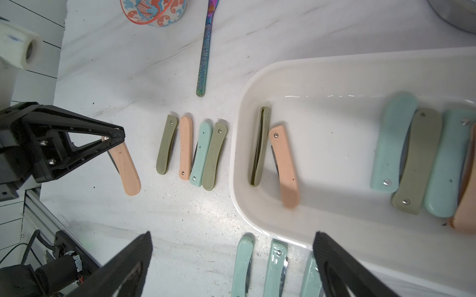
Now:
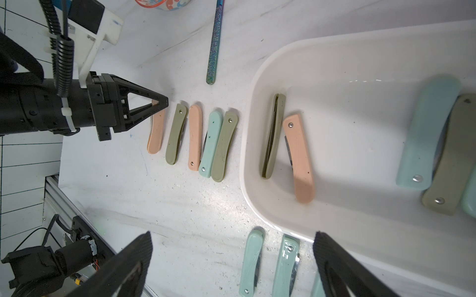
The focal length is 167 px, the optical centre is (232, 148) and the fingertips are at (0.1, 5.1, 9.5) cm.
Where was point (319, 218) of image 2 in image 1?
[304, 222]
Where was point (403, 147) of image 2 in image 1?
[374, 154]
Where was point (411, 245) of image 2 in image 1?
[385, 243]
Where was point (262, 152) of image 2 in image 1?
[250, 161]
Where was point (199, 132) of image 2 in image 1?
[190, 142]
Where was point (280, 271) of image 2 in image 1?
[270, 275]
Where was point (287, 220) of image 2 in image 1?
[275, 225]
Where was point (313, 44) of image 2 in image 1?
[294, 64]
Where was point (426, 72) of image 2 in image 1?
[390, 89]
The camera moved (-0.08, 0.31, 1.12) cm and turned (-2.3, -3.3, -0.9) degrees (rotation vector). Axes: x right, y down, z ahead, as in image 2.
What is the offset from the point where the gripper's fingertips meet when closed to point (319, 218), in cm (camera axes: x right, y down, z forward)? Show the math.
Same point in image 1: (304, 222)
Lens distortion: small
Corrected for the turn = (304, 222) rotated by (2.3, 3.3, 0.9) degrees = (313, 217)
Parallax in x = 313 - 319 = -6 px, too small to triangulate
Estimated depth ~ 18.0 cm
Right of the camera ~ 9.5 cm
Down from the camera ~ 7.0 cm
From the fingertips = (right, down, depth) - fingertips = (9.5, 7.0, 18.0) - (0.1, 5.1, 9.5) = (9.4, 1.9, 8.5) cm
Would the fingertips close on that exact spot? no
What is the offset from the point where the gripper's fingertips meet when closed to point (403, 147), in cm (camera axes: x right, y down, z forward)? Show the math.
Same point in image 1: (374, 154)
Lens distortion: small
Corrected for the turn = (374, 154) rotated by (2.3, 3.3, 0.9) degrees = (391, 150)
Parallax in x = 391 - 403 = -12 px
Pixels from centre = 391 - 232 = 159 px
Depth = (focal length * move right - pixels from centre * move ahead) / parallax = (167 * (-0.08) - 159 * 1.12) / (-12) = (-13.36 - 178.08) / (-12) = -191.44 / (-12) = 16.0 cm
Right of the camera = (x - centre x) * depth / focal length = (403 - 232) * 16.0 / 167 = 16.4 cm
Down from the camera = (y - centre y) * depth / focal length = (147 - 148) * 16.0 / 167 = -0.1 cm
From the fingertips = (right, down, depth) - fingertips = (16.4, -0.1, 16.0) - (0.1, 5.1, 9.5) = (16.3, -5.2, 6.5) cm
Would the fingertips close on that exact spot? no
